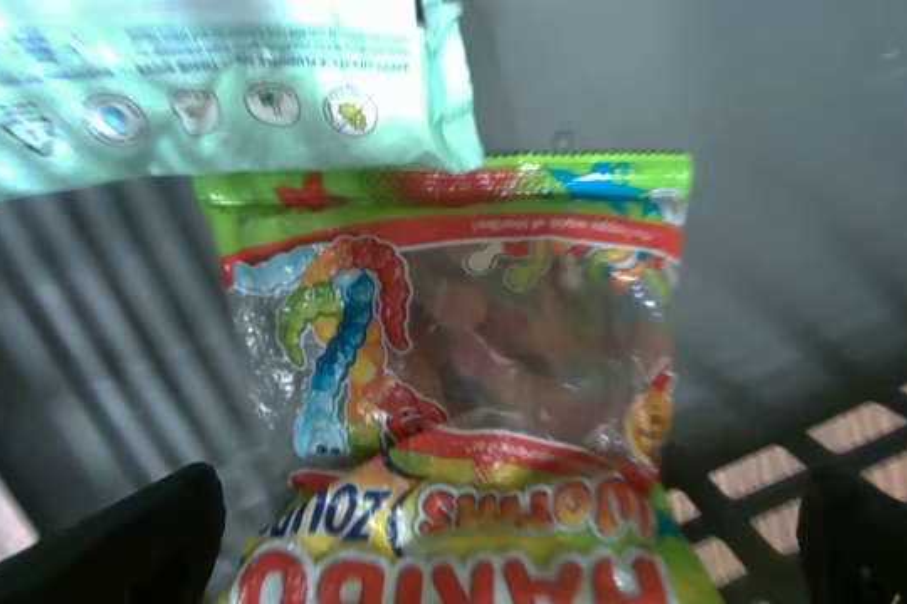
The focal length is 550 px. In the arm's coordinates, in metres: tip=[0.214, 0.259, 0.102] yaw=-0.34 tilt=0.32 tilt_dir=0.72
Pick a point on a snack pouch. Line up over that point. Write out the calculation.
Snack pouch: pixel (445, 296)
Where the gripper would land: (464, 386)
Offset right in the picture ≈ -0.006 m
Offset up in the picture ≈ 0.025 m
Picture right, in the arm's axes = (cos(yaw), sin(yaw)) = (cos(-0.34), sin(-0.34)) = (0.943, -0.333)
Picture up, in the arm's axes = (-sin(yaw), cos(yaw)) = (0.333, 0.943)
Move = offset right × picture right + offset up × picture up = -0.006 × (0.943, -0.333) + 0.025 × (0.333, 0.943) = (0.003, 0.026) m
New position = tip + move = (0.214, 0.259) + (0.003, 0.026) = (0.217, 0.285) m
Length of the move = √(0.003² + 0.026²) = 0.026 m
Lined up already (within 0.02 m)? 0.026 ≥ 0.02, so no
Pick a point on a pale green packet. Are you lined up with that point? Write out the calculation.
Pale green packet: pixel (158, 86)
Where the gripper would land: (464, 386)
Offset right in the picture ≈ -0.070 m
Offset up in the picture ≈ 0.076 m
Picture right, in the arm's axes = (cos(yaw), sin(yaw)) = (cos(-0.34), sin(-0.34)) = (0.943, -0.333)
Picture up, in the arm's axes = (-sin(yaw), cos(yaw)) = (0.333, 0.943)
Move = offset right × picture right + offset up × picture up = -0.070 × (0.943, -0.333) + 0.076 × (0.333, 0.943) = (-0.041, 0.095) m
New position = tip + move = (0.214, 0.259) + (-0.041, 0.095) = (0.173, 0.354) m
Length of the move = √((-0.041)² + 0.095²) = 0.103 m
Lined up (within 0.02 m)? 0.103 ≥ 0.02, so no
